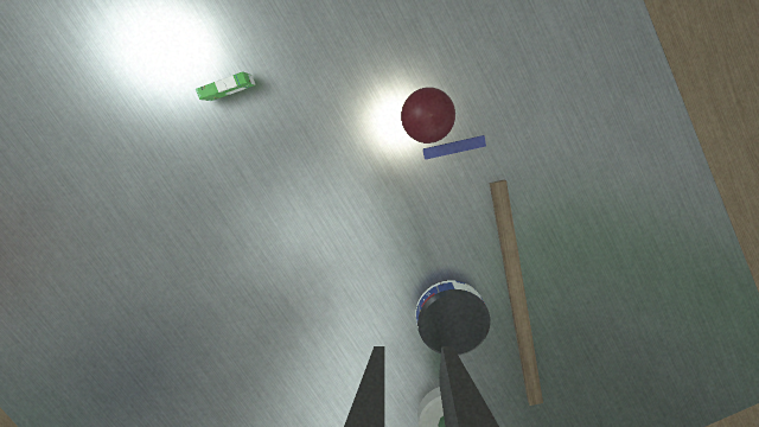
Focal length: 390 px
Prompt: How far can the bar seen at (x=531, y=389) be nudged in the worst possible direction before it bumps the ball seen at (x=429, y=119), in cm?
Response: 8cm

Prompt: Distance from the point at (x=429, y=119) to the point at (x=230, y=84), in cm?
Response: 21cm

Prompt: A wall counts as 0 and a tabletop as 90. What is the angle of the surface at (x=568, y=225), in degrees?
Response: 90°

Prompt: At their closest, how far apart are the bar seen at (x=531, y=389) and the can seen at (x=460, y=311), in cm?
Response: 3cm

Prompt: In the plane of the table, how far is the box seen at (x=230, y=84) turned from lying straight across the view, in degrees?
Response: 18°

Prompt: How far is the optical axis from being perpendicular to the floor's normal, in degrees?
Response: 77°

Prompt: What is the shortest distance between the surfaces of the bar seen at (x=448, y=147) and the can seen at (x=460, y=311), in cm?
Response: 15cm

